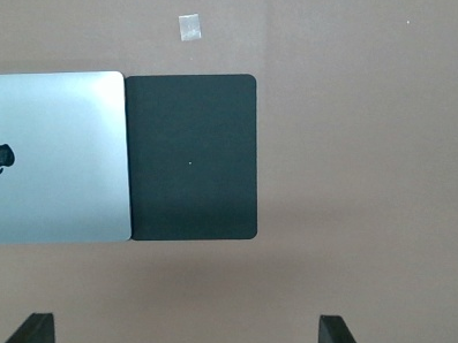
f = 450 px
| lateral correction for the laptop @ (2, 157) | Left. |
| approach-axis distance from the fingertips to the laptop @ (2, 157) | 36.9 cm. |
